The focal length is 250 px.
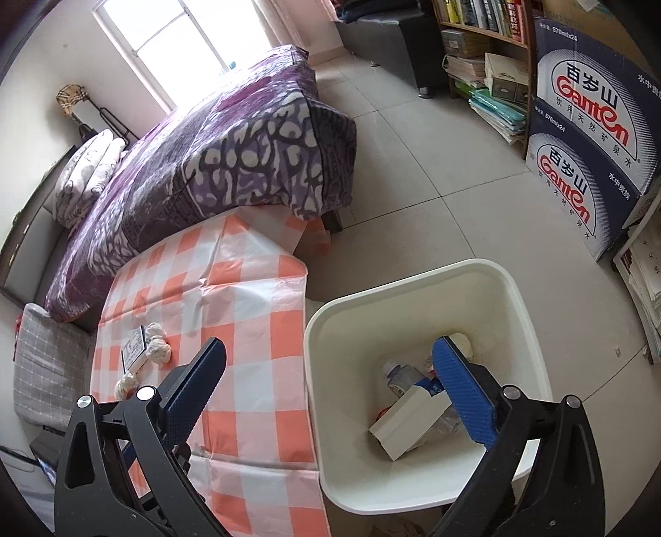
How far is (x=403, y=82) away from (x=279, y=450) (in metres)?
1.494

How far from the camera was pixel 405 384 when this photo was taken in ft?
1.263

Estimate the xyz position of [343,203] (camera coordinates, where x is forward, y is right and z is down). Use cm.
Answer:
(52.7, 2.6, -14.2)

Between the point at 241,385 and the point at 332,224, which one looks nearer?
the point at 241,385

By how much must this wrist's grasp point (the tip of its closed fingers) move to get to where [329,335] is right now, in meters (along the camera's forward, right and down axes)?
(0.148, -0.003, 0.036)

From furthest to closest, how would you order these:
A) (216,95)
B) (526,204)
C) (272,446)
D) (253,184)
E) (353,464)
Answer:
1. (216,95)
2. (526,204)
3. (253,184)
4. (353,464)
5. (272,446)

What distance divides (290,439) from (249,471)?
7.4cm

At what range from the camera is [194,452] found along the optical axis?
230 mm

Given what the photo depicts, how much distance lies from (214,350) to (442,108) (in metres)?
1.113

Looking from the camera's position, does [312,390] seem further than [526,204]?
No

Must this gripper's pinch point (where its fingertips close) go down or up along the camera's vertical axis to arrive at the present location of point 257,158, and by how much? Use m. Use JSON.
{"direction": "up", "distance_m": 0.238}

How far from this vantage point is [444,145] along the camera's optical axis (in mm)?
699

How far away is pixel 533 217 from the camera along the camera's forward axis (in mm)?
482

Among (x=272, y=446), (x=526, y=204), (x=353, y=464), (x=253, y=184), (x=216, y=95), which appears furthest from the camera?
(x=216, y=95)

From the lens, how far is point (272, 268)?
13.89 inches

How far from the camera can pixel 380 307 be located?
0.884 ft

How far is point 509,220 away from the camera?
1.660 feet

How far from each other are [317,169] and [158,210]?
14.69 inches

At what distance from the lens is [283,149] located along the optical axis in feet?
1.316

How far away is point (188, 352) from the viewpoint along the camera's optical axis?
30.8 centimetres

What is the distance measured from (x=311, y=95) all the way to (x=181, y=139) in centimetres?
39.0

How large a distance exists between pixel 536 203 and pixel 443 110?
561 mm

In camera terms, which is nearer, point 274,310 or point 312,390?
point 312,390

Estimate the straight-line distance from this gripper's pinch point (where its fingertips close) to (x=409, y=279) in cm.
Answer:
14.6

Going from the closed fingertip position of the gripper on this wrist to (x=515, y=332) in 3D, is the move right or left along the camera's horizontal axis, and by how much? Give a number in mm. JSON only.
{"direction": "right", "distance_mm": 187}

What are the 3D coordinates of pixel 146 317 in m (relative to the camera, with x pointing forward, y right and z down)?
(0.375, -0.340, 0.087)

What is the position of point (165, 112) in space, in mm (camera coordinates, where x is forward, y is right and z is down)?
(1815, -1678, -1598)
